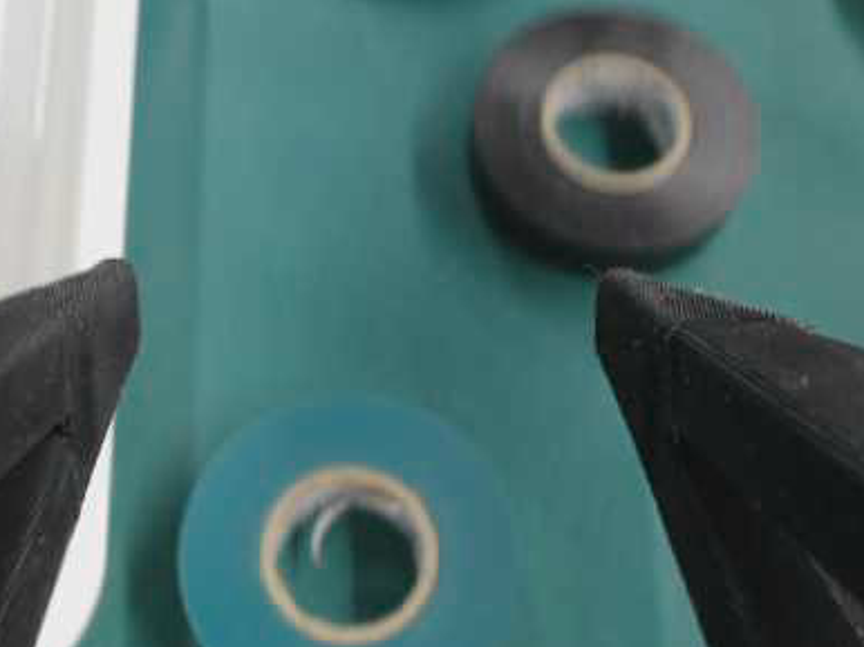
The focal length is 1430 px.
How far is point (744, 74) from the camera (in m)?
0.38
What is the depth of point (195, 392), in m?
0.33
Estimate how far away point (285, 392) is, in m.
0.33
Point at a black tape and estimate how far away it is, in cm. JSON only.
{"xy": [639, 218], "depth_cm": 33.9}
